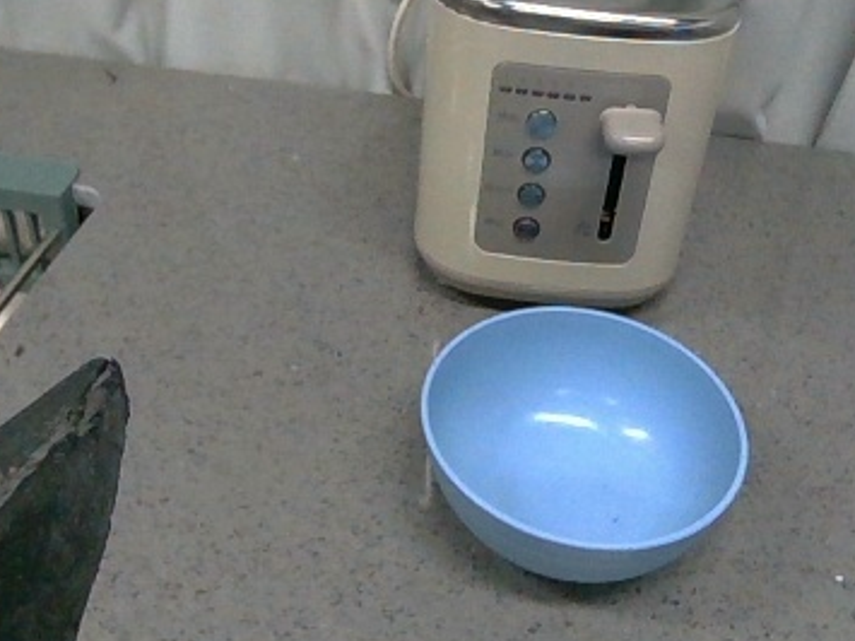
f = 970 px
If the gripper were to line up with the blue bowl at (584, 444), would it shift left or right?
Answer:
In the photo, the blue bowl at (584, 444) is found to the right of the gripper.
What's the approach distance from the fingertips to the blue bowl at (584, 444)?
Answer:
The forward offset of the blue bowl at (584, 444) from the gripper's fingertips along the gripper's axis is 10.3 inches.
